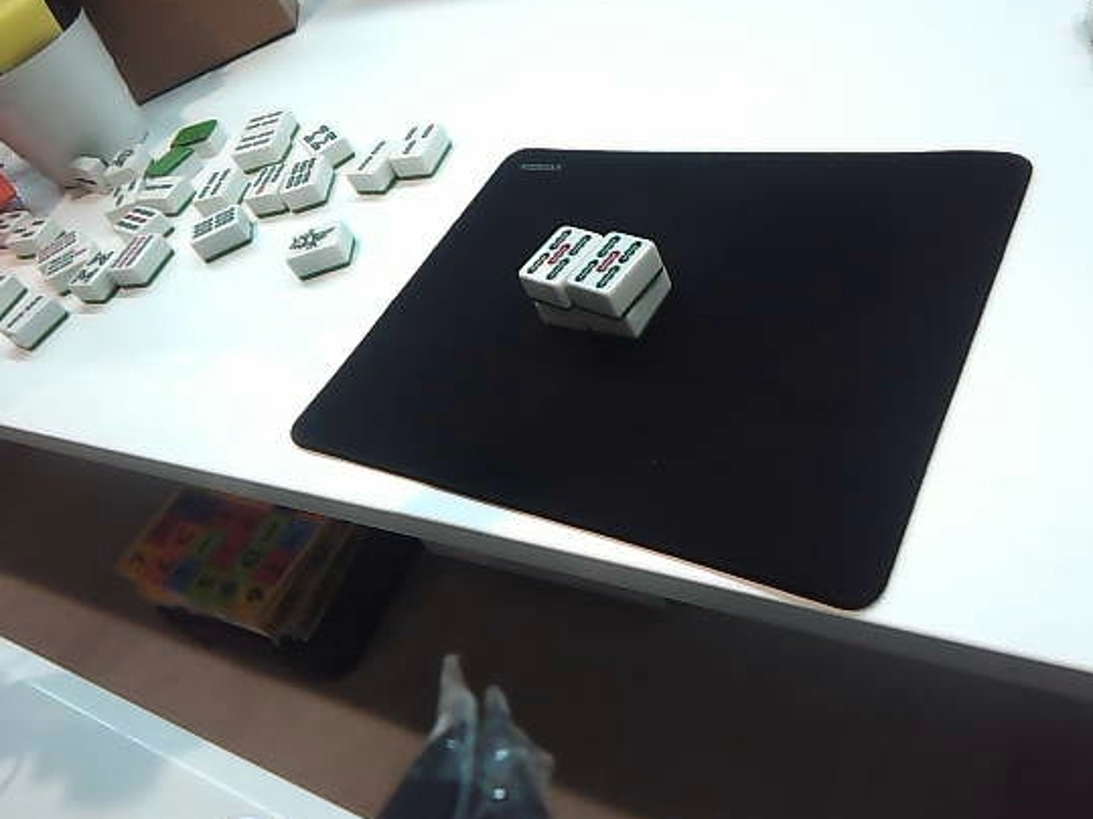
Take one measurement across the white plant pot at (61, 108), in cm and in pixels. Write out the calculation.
Real size ≈ 13.1 cm
Edges: (7, 145), (117, 72)
Size in the image = √((117 − 7)² + (145 − 72)²) = 132 px
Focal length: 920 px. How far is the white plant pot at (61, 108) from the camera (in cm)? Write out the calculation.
Depth = focal length × real size ÷ size in the image = 920 × 13.1 ÷ 132 = 91.3 cm
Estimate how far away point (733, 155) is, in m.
0.60
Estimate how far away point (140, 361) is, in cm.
69.8
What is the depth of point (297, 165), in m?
0.78
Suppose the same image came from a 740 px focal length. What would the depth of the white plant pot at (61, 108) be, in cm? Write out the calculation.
Depth = focal length × real size ÷ size in the image = 740 × 13.1 ÷ 132 = 73.4 cm
